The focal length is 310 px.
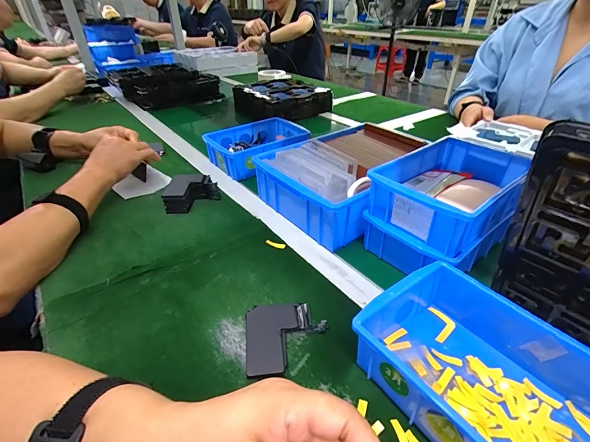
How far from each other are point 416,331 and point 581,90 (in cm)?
80.0

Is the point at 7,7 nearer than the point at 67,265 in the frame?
No

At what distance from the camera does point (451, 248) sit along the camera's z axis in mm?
341

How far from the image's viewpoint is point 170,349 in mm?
321

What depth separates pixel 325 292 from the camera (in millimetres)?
381

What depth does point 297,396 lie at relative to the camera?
17.3 cm

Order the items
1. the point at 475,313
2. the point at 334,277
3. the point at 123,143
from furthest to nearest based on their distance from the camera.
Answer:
the point at 123,143 → the point at 334,277 → the point at 475,313

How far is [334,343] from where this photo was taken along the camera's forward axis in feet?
1.08

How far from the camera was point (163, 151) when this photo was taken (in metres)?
0.76

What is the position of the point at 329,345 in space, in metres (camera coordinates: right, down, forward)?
(0.036, 0.129, 0.328)

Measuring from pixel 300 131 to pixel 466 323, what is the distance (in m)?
0.50

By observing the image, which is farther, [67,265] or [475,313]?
[67,265]

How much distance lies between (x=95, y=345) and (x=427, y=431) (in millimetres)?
327

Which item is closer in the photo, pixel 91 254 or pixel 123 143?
pixel 91 254

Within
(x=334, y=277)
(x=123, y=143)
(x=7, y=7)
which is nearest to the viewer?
(x=334, y=277)

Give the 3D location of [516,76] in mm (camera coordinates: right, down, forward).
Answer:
(612, -401, 871)

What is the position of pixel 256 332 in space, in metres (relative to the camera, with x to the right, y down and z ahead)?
(-0.041, 0.118, 0.334)

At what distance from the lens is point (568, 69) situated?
2.590 ft

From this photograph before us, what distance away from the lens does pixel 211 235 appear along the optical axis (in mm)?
479

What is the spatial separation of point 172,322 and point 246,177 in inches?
13.65

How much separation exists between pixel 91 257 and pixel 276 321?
29.2 cm

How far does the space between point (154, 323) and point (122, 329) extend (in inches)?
1.28

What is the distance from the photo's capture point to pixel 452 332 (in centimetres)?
32.7
